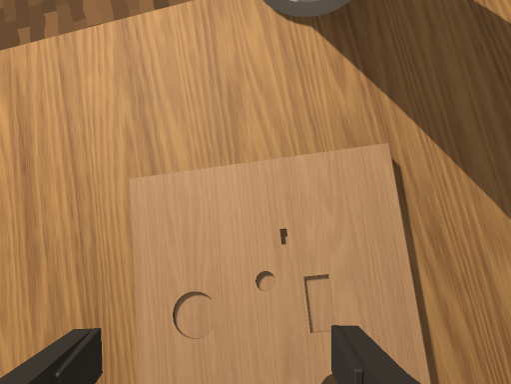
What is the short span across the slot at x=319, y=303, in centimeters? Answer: 1.5
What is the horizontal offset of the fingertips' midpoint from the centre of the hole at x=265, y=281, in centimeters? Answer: 1.5
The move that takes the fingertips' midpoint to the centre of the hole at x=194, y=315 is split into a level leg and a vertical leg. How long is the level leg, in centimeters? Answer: 4.2
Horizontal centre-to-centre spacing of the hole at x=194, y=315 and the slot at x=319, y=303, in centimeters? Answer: 7.6
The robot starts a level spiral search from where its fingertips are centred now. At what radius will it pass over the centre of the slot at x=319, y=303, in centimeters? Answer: 3.4
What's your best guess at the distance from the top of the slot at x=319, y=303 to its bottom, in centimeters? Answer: 0.4
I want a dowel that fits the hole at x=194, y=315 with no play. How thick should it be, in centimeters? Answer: 2.8
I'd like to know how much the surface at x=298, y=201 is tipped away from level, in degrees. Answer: 0
